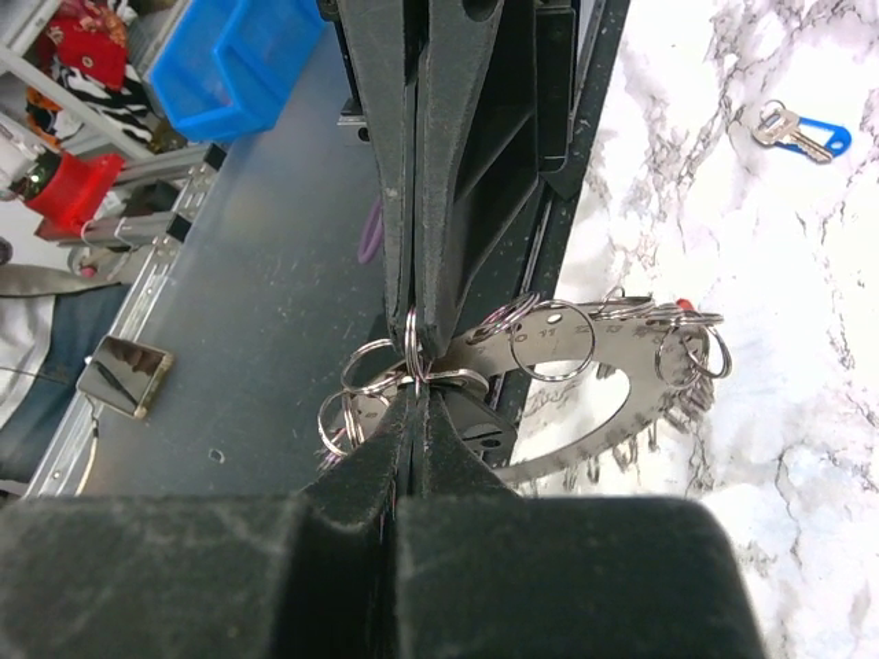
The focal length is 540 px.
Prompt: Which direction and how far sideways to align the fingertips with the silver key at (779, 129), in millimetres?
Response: 224 mm to the right

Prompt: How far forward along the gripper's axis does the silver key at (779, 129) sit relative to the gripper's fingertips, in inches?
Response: 9.4 in

